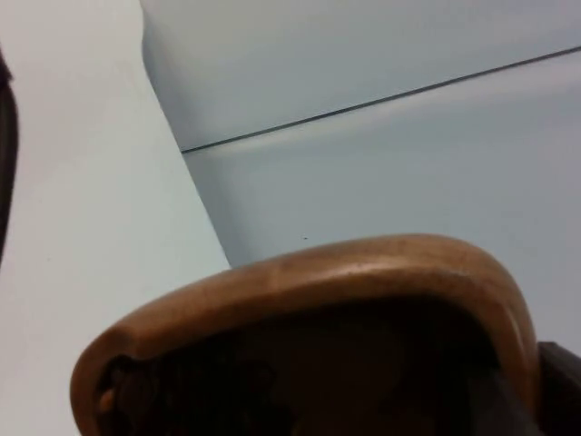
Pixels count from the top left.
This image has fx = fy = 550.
In camera coordinates, the spot at pixel (x=487, y=22) has a depth of 16.2 inches.
The spot at pixel (x=68, y=87) appears at a camera distance of 16.5 inches.
The camera is separated from the spot at pixel (x=322, y=77) by 17.9 inches.
Measured from the camera, the spot at pixel (x=54, y=147) is 15.8 inches away.
